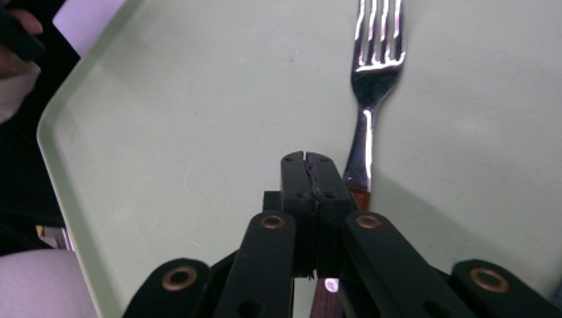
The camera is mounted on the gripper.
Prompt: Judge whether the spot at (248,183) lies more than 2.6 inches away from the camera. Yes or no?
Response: Yes.

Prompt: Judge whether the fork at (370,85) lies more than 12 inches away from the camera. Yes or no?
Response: No.

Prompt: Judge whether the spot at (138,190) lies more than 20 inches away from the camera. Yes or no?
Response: No.

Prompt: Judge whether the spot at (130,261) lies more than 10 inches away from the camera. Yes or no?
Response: No.

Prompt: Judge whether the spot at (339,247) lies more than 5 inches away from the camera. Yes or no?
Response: No.

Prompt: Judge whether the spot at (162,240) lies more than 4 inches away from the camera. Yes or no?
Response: Yes.

